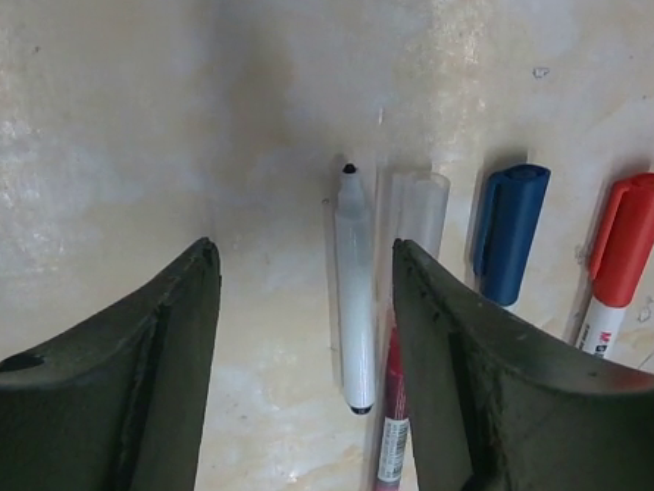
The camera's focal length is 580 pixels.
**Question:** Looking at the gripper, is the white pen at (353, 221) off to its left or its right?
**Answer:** right

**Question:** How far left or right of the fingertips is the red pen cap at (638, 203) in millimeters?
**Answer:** right 90

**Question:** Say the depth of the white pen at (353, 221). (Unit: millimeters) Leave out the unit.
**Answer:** 155

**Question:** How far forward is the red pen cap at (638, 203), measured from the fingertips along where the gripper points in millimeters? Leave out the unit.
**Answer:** 15

